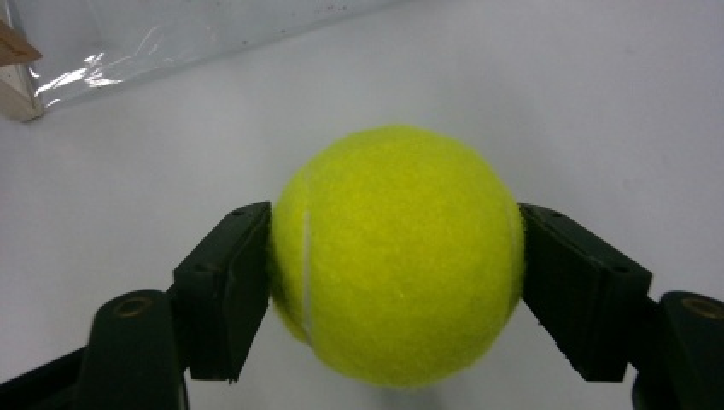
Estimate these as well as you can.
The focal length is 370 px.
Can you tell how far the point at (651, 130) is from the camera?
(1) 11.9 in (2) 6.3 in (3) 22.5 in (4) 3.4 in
(2)
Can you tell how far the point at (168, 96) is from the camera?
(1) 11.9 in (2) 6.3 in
(2)
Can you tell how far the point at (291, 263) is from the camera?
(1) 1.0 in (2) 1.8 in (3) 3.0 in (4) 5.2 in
(3)
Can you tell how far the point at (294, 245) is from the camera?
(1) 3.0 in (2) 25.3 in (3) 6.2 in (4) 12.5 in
(1)
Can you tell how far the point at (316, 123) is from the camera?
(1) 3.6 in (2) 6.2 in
(2)
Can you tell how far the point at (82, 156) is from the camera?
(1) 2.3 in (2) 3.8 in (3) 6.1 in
(3)
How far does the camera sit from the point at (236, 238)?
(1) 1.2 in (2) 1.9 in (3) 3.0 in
(3)
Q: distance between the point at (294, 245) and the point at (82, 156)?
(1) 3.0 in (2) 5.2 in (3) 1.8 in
(2)
